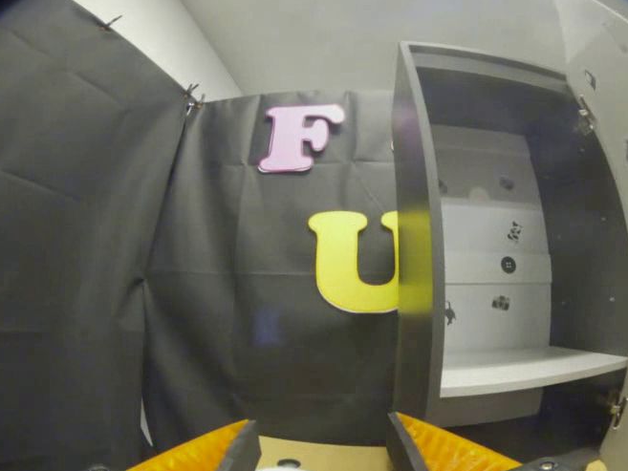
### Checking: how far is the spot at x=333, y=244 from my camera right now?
905 mm

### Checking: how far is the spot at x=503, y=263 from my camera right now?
633 mm

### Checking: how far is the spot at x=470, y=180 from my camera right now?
725 mm

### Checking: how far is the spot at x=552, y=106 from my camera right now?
520 mm

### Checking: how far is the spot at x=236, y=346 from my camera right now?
833 mm

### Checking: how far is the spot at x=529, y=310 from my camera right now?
583 mm

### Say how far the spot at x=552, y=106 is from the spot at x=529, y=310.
585 mm

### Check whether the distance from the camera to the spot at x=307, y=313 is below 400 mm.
No

